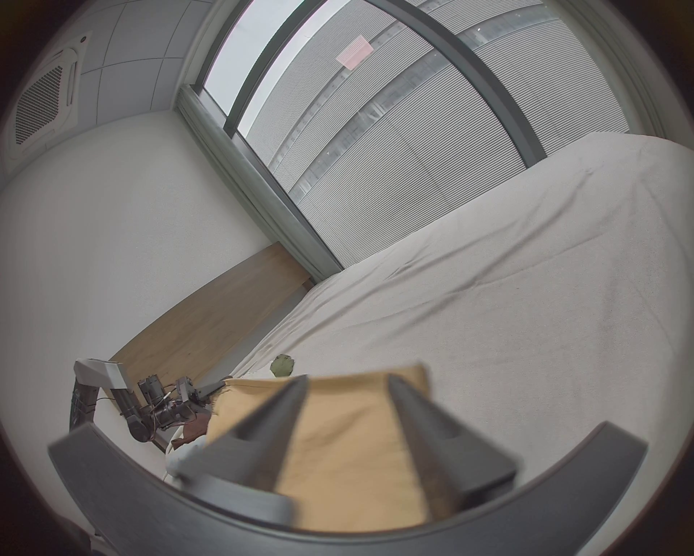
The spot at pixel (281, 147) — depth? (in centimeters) Depth: 118.0 cm.
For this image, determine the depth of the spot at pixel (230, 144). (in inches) Around 43.3 in.
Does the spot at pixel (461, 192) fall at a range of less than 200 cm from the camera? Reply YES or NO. YES
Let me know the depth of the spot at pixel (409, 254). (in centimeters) 64.8 cm from the camera.
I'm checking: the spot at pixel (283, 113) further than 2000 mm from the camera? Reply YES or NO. NO
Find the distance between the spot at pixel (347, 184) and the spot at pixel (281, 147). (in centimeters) About 62.0 cm.
